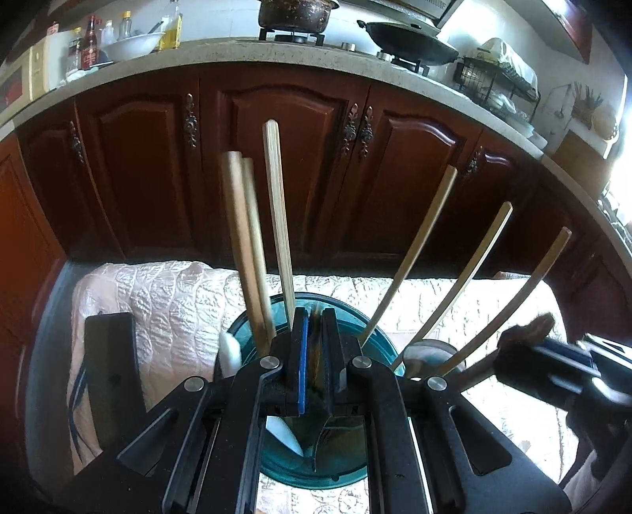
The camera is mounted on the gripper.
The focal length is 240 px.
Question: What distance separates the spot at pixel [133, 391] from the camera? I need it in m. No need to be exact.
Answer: about 0.17 metres

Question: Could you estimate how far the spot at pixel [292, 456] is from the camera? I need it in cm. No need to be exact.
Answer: about 12 centimetres

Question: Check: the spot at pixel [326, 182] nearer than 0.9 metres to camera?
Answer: yes

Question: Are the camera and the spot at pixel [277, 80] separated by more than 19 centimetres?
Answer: yes

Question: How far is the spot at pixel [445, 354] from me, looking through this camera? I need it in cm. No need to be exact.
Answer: about 11 centimetres

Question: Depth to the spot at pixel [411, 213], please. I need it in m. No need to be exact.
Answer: about 0.79 metres

